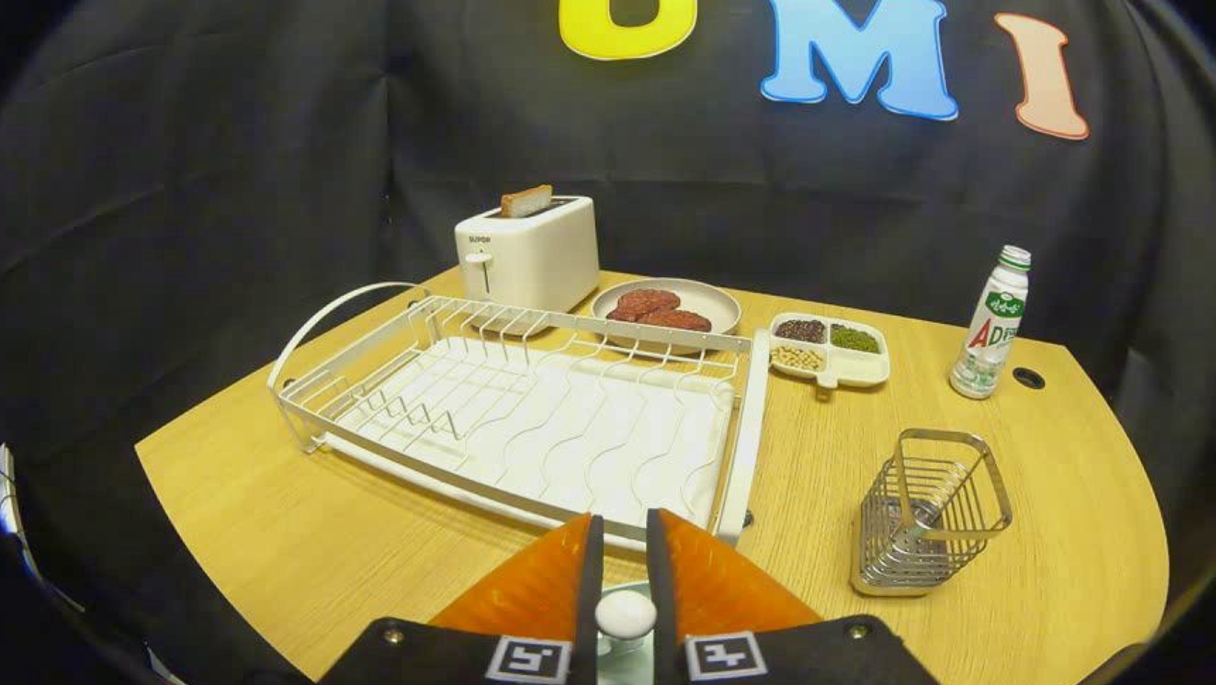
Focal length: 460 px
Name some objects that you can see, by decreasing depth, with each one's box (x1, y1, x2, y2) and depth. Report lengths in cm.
white plate: [588, 277, 742, 355]; 64.6 cm
white toaster: [455, 195, 600, 311]; 56.5 cm
white divided dish: [768, 311, 891, 391]; 48.8 cm
white dish rack: [267, 282, 769, 551]; 42.0 cm
white green bottle: [949, 245, 1031, 399]; 38.3 cm
metal wire basket: [851, 429, 1012, 596]; 28.2 cm

